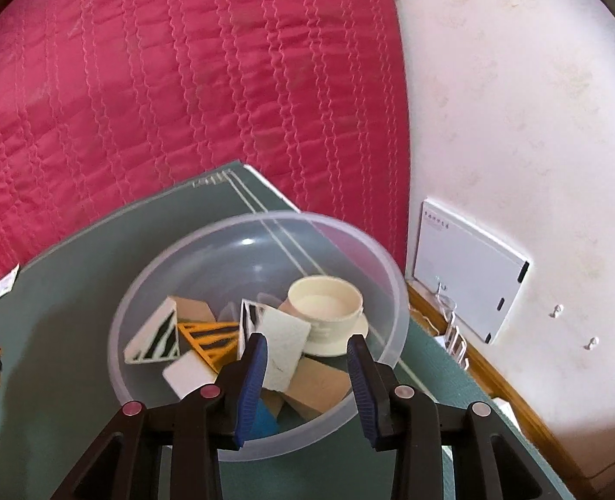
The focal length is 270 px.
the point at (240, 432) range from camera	6.2 centimetres
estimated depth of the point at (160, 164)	49.5 centimetres
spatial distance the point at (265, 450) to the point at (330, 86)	68.2 centimetres
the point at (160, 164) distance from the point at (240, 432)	57.8 centimetres
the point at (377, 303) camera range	19.0 centimetres
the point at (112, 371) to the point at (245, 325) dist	10.8 centimetres
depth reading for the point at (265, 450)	9.6 centimetres
